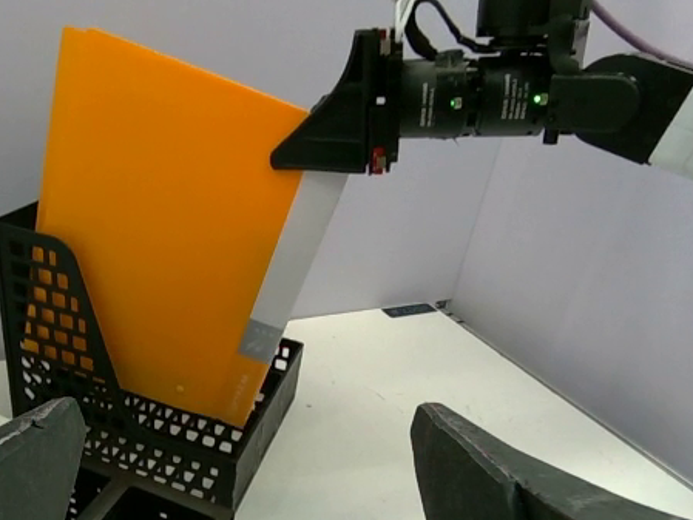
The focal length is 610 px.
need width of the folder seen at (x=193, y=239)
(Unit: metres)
0.239
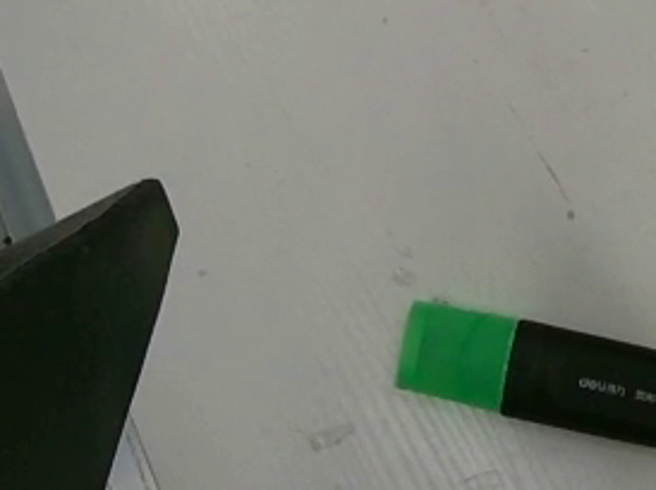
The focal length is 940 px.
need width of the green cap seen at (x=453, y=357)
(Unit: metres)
0.030
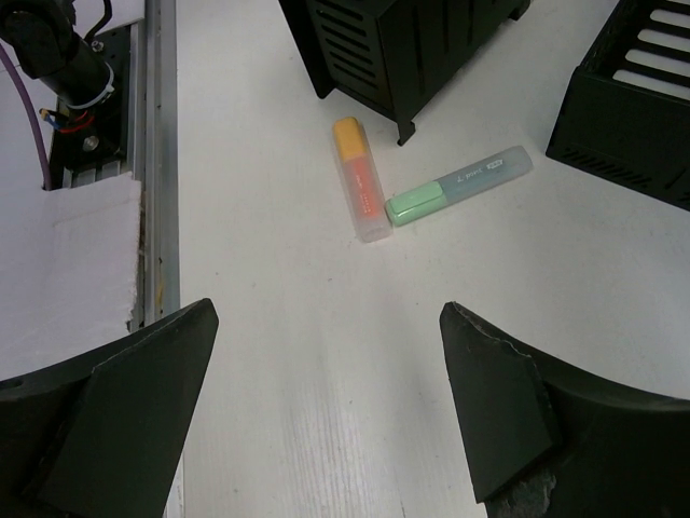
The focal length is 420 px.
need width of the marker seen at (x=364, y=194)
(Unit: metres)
0.027
